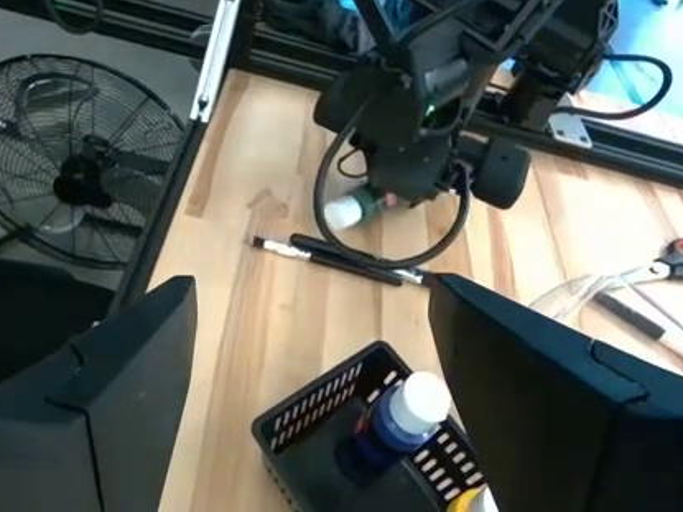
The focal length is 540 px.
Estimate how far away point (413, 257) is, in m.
0.456
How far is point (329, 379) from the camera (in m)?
0.330
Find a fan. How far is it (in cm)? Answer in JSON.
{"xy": [65, 180], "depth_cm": 114.3}
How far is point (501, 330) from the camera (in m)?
0.080
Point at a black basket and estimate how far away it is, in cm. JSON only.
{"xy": [298, 432], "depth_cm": 34.8}
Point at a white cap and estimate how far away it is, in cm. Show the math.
Pixel: (422, 402)
Edge pixels: (401, 385), (438, 422)
Apparent size = √((438 - 401)² + (422 - 385)²) = 52 px
True size ≈ 2.6 cm
Distance from the camera = focal length · true size / apparent size = 540 · 2.6 / 52 = 27.0 cm
